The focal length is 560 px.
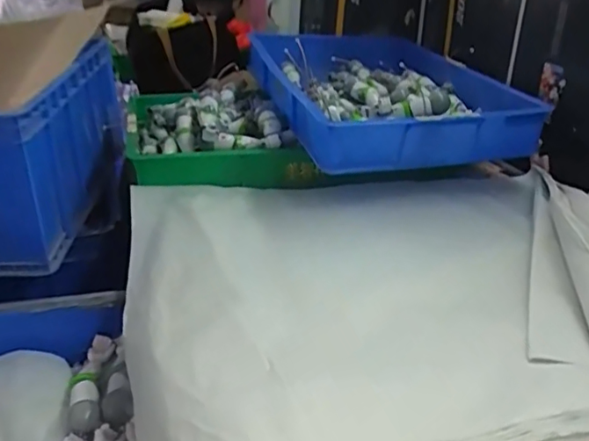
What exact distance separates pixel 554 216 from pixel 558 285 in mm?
137

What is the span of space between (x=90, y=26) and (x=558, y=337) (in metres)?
1.009

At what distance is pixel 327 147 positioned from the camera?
0.777m

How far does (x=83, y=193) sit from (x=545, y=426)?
77.4 cm

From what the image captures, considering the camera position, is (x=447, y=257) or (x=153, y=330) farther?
(x=447, y=257)

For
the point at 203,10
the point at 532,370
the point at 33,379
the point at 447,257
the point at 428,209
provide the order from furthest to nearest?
the point at 203,10, the point at 428,209, the point at 447,257, the point at 33,379, the point at 532,370

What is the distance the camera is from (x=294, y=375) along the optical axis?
0.505 meters

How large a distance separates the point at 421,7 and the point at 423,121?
1.916 feet

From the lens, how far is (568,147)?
90.8cm

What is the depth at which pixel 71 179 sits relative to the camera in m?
0.932

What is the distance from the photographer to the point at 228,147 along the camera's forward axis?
2.999 ft

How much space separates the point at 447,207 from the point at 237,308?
0.432m

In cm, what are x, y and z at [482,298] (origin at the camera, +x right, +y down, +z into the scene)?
(22.6, 9.4, 67.0)

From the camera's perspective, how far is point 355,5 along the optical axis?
1.334 meters

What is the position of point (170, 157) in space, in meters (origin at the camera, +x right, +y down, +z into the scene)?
(-0.184, -0.094, 0.828)

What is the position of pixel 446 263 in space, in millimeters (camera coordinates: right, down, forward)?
(209, 59, 766)

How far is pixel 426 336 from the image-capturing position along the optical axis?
563 millimetres

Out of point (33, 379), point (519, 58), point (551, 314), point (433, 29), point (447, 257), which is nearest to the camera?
point (551, 314)

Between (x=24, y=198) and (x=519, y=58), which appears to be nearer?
(x=24, y=198)

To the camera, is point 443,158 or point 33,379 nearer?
point 33,379

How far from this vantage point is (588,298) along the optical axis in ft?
1.800

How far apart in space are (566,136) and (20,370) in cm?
86.9

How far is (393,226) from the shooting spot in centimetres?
81.9
